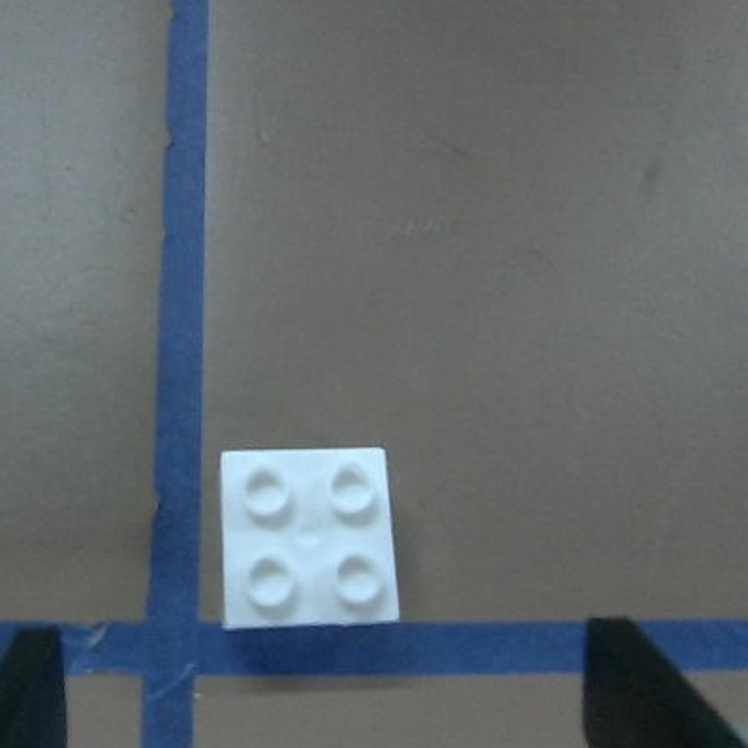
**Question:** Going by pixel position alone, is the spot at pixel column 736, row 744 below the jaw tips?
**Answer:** yes

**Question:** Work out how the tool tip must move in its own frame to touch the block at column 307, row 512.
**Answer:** 0.002 m to the left, 0.024 m up, 0.006 m forward

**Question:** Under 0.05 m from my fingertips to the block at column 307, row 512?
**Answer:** yes

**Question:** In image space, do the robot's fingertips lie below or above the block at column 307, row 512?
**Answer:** below

